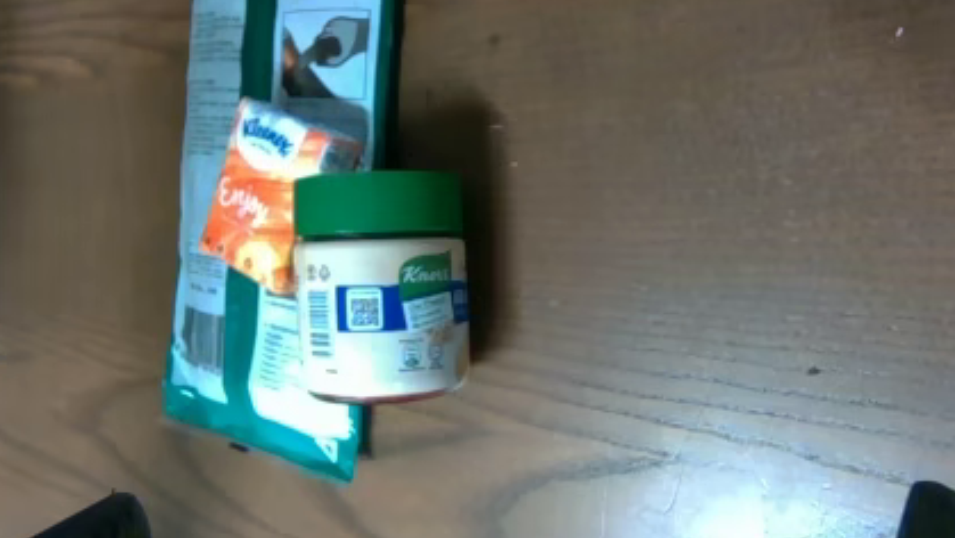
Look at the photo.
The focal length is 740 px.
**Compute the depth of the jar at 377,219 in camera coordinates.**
26.4 centimeters

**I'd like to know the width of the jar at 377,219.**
6.2 centimeters

